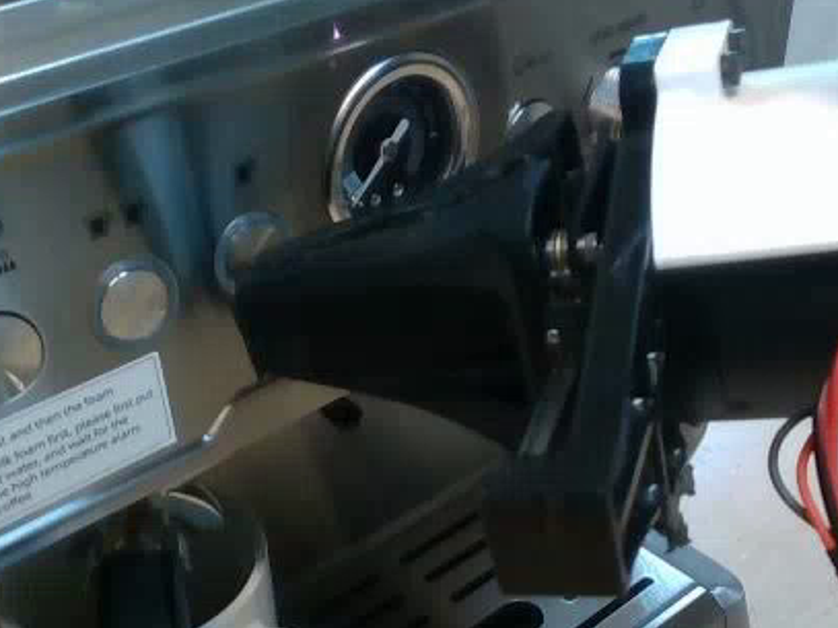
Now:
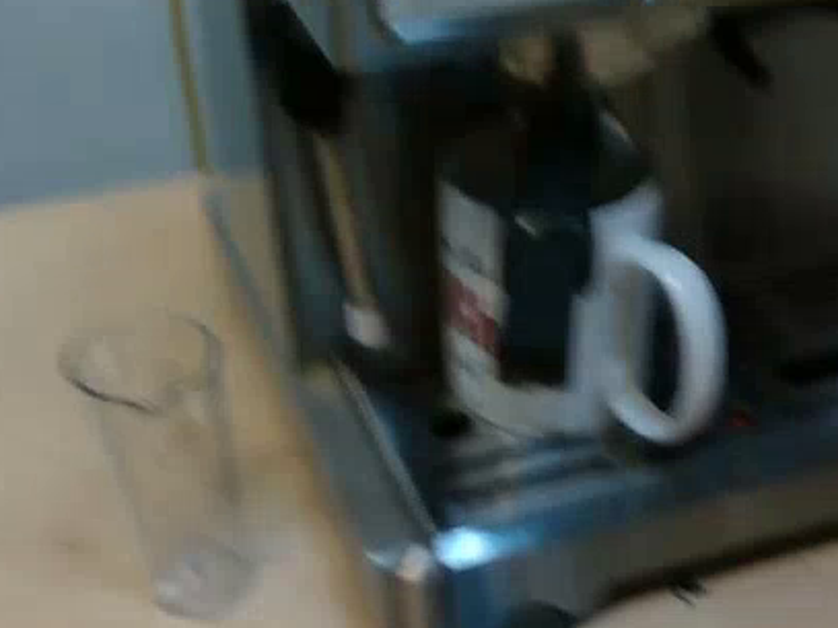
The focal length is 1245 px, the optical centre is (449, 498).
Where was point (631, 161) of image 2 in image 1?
[221, 539]
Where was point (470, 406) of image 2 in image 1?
out of view
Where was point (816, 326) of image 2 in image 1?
[452, 598]
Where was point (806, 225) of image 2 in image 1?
[411, 483]
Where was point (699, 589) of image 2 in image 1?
out of view
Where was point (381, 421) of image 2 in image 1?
out of view
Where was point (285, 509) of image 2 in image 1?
out of view
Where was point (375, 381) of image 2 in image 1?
out of view
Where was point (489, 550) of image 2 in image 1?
out of view
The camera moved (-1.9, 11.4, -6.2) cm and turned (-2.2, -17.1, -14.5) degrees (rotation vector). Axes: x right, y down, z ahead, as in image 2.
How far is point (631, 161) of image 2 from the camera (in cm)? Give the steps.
In image 1: (221, 539)
Lens distortion: small
Corrected for the turn = (221, 539) rotated by (2.2, 17.1, 14.5) degrees = (595, 480)
Parallax in y = 480 − 161 = 319 px
Pixels from centre = 480 − 498 = -18 px
Depth = (focal length × move down − pixels from centre × move ahead) / parallax = (1245 × 11.4 − (-18) × (-6.2)) / 319 = (14193 − 111.6) / 319 = 14081.4 / 319 = 44.1 cm
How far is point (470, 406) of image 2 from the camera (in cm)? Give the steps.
In image 1: out of view, so can't triangulate
Depth by eye ≈ 50.0 cm
